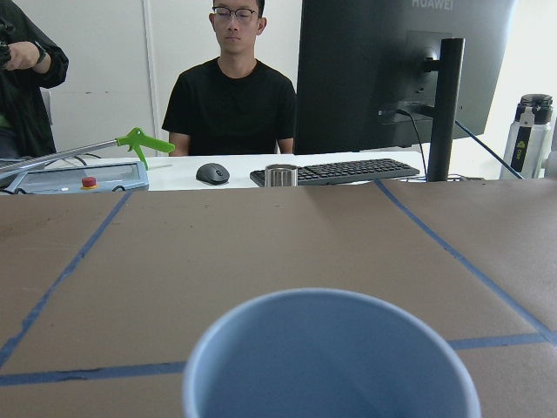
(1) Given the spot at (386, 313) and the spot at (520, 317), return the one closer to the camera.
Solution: the spot at (386, 313)
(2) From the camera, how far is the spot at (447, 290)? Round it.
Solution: 36 centimeters
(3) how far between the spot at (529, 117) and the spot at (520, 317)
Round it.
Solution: 57 centimeters
